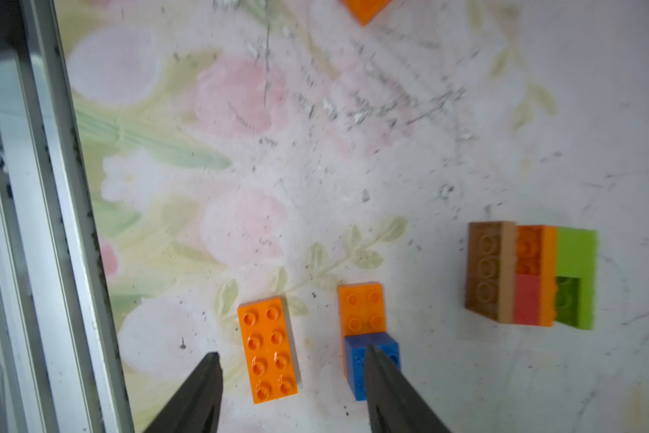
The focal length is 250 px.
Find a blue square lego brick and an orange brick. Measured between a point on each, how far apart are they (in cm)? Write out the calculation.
Blue square lego brick: at (355, 342), depth ≈ 17.2 cm
Orange brick: at (265, 337), depth ≈ 18.0 cm
Offset across the image ≈ 6.2 cm
Depth offset = 18.0 - 17.2 = 0.8 cm
Total distance = sqrt(offset across the image^2 + depth offset^2) = sqrt(6.2^2 + 0.8^2) = 6.3 cm
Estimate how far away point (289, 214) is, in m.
0.194
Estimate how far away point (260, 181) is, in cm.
19.3
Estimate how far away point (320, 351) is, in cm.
19.2
